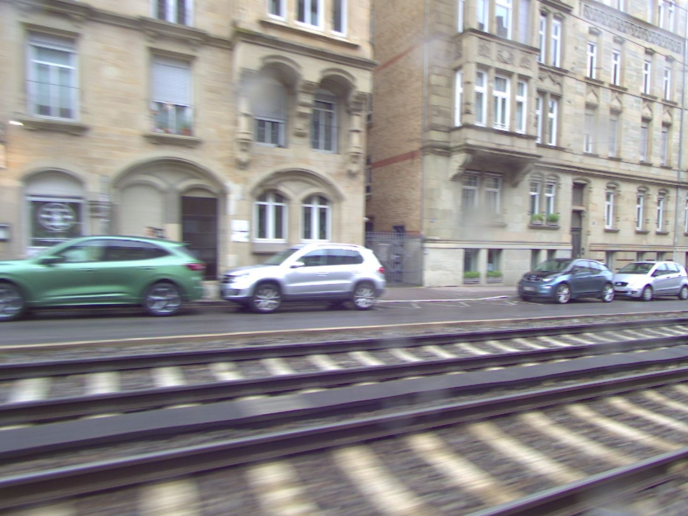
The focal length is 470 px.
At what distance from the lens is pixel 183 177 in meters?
15.3

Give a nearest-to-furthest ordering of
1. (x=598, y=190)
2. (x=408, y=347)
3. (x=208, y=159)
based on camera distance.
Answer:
(x=408, y=347) < (x=208, y=159) < (x=598, y=190)

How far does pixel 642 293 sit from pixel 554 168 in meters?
6.98

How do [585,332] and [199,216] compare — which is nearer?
[585,332]

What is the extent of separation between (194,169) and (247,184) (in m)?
1.65

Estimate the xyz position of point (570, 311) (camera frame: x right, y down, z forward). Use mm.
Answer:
(6008, 1364, 12034)

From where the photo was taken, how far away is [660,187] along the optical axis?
25690 mm

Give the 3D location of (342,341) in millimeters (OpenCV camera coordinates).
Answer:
(-12, 1210, 7101)

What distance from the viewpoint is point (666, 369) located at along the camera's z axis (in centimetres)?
576

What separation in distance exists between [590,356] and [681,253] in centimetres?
2692

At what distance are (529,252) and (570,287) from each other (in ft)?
20.8

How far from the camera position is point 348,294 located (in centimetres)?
1233

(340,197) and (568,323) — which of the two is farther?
(340,197)

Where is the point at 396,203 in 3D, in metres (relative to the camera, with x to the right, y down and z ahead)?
(2.36, -2.30, 20.96)

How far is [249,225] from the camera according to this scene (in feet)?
52.8

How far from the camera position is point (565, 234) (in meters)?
22.3

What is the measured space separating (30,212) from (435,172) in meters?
13.4

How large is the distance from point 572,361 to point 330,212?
12.3m

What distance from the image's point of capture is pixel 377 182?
2267 centimetres

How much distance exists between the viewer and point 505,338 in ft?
27.3

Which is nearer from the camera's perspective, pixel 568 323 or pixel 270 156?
pixel 568 323

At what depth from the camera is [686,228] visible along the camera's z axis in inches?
1057

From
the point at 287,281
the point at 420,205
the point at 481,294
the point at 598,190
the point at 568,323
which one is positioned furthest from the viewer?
the point at 598,190
